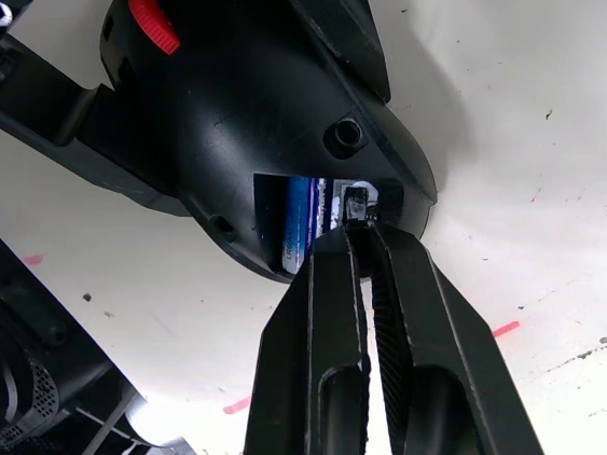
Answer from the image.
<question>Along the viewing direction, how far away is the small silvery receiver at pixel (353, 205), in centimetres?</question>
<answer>approx. 10.9 cm</answer>
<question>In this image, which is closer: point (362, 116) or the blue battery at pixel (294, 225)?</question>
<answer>point (362, 116)</answer>
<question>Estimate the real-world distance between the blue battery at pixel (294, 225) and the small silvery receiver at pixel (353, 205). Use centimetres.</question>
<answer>approx. 1.8 cm</answer>
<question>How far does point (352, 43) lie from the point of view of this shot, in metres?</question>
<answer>approx. 0.092 m</answer>
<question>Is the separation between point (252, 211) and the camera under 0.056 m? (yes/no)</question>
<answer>no</answer>
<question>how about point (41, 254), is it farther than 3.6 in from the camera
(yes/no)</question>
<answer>yes</answer>
